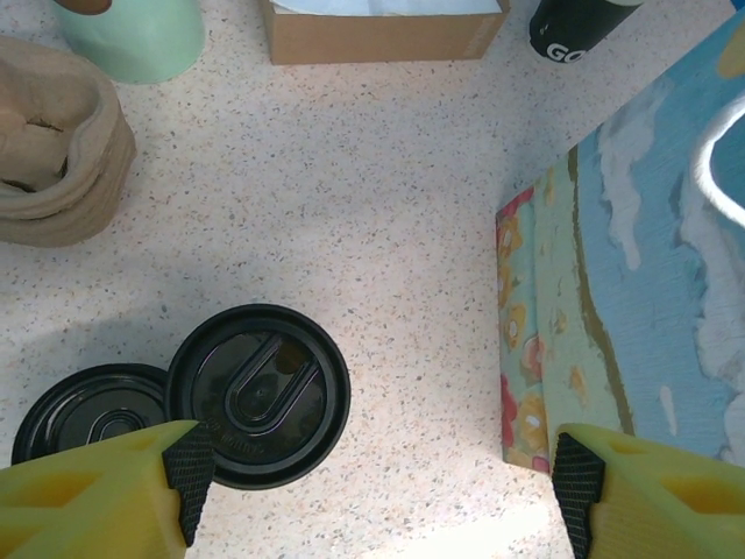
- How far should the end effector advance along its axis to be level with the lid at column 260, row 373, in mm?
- 105 mm
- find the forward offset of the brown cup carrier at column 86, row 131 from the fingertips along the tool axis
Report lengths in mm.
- 194 mm
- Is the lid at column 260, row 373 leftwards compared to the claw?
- Yes
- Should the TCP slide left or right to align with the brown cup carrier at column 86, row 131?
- Left
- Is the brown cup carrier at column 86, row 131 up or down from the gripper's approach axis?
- Up
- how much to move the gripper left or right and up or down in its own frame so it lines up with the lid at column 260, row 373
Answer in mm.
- 57 mm to the left; 67 mm down
